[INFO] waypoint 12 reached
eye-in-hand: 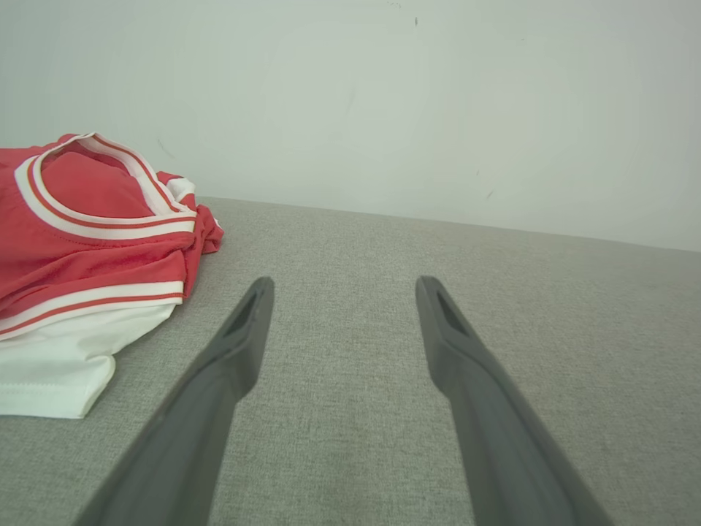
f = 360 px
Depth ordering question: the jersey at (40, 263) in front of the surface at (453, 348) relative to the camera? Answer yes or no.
No.

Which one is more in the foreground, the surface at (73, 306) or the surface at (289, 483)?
The surface at (289, 483).

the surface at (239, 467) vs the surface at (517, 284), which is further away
The surface at (517, 284).

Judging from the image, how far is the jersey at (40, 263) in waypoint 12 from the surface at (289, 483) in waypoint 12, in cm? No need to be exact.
21 centimetres.

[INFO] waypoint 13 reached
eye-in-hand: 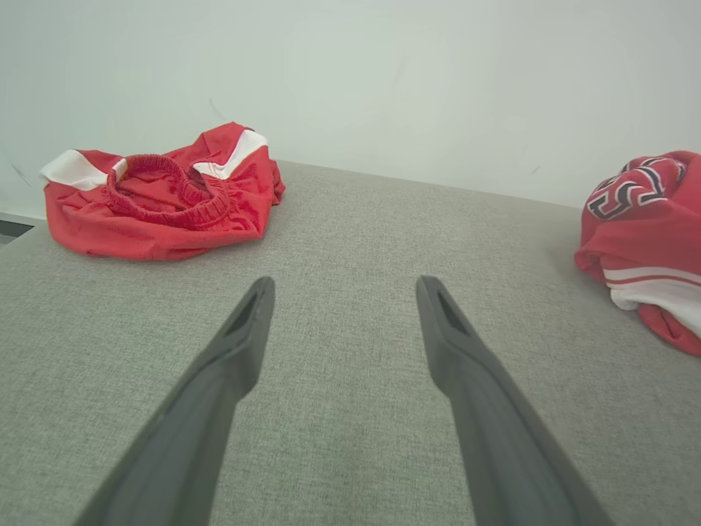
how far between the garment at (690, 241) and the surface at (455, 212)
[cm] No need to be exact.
20 centimetres.

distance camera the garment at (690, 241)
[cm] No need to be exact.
24 centimetres.

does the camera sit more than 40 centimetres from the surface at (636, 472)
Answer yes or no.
No.

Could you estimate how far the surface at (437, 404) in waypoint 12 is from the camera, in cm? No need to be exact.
22 centimetres.

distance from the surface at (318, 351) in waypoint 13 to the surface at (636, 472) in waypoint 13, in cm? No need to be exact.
19 centimetres.

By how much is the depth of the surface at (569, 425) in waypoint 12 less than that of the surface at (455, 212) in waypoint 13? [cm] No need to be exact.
18 centimetres.

